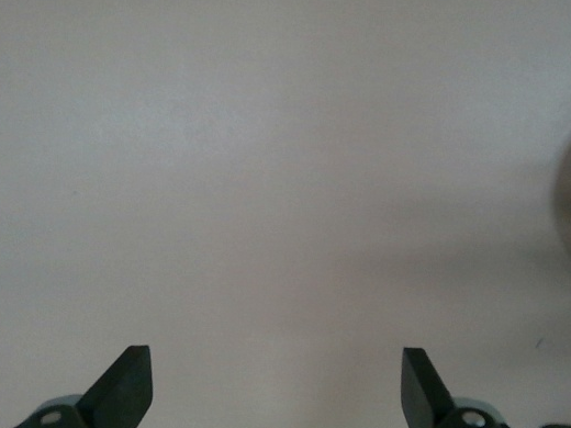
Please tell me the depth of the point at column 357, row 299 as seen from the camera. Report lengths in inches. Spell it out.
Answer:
Twenty-six inches.
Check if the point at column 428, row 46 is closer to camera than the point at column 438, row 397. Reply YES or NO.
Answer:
NO.
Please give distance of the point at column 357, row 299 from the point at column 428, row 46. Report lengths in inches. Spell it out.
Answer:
Fifteen inches.
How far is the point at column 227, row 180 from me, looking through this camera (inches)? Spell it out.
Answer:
Twenty-five inches.
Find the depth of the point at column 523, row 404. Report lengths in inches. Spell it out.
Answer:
Twenty-six inches.
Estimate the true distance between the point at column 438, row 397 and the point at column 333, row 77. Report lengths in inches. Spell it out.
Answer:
Twenty-two inches.
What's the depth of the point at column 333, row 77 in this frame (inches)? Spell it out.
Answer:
Twenty-four inches.
